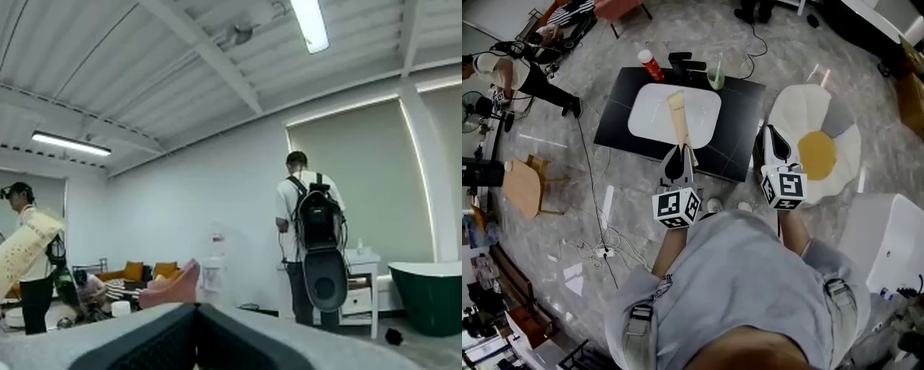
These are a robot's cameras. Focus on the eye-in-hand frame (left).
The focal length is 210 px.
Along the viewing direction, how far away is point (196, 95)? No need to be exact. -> 262 centimeters
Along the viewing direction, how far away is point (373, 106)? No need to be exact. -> 253 centimeters
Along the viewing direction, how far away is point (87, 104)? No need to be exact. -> 227 centimeters
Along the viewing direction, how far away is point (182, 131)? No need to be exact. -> 345 centimeters
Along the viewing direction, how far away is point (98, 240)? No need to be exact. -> 398 centimeters
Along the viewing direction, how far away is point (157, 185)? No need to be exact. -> 380 centimeters
